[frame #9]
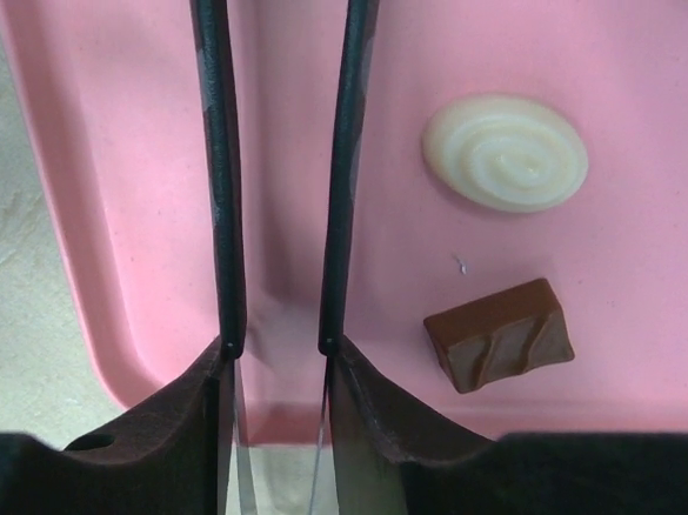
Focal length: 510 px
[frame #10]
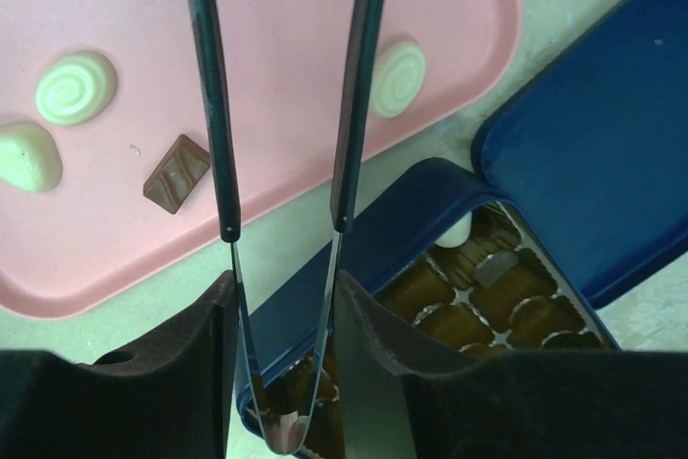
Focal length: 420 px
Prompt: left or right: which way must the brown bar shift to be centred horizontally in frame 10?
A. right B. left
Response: A

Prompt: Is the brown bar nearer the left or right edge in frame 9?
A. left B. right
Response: B

